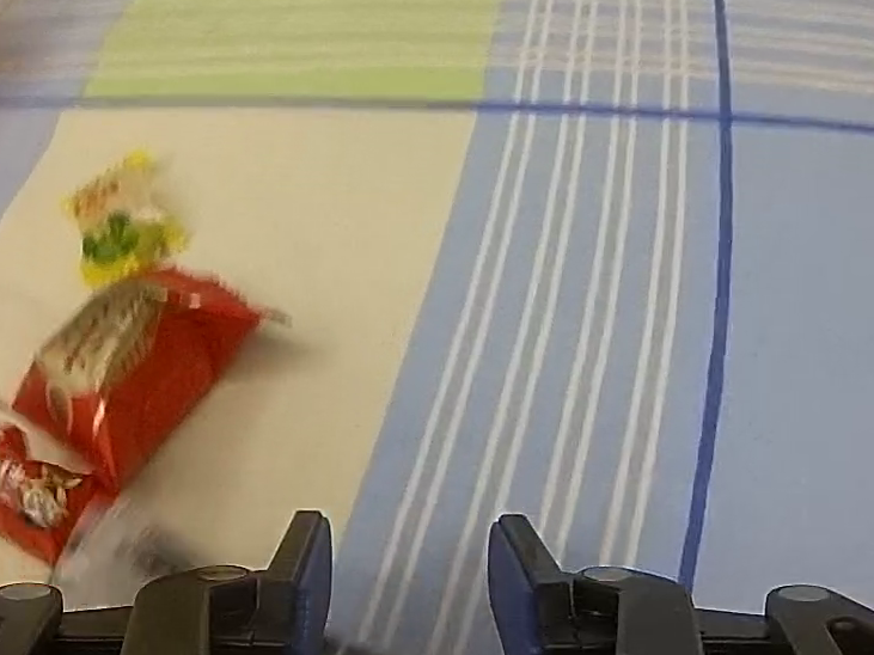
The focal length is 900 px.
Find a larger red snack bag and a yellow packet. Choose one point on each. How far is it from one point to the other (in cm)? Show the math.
Larger red snack bag: pixel (152, 343), depth ~ 19.5 cm
Yellow packet: pixel (124, 231), depth ~ 24.4 cm
Difference in the image plane ~ 3.8 cm
Depth difference = 24.4 - 19.5 = 4.9 cm
Distance = sqrt(difference in the image plane**2 + depth difference**2) = sqrt(3.8**2 + 4.9**2) = 6.2 cm
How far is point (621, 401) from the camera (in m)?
0.196
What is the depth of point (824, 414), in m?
0.183
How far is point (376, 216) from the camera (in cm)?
24.1
